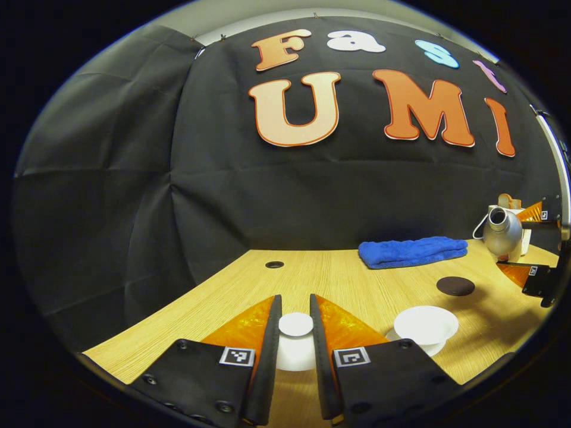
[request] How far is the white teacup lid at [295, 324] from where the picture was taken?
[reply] 9.6 centimetres
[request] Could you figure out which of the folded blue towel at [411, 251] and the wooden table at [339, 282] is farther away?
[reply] The folded blue towel
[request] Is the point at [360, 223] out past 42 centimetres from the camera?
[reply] Yes
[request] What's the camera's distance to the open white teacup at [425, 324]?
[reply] 14.1 centimetres
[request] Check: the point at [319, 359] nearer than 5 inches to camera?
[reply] Yes
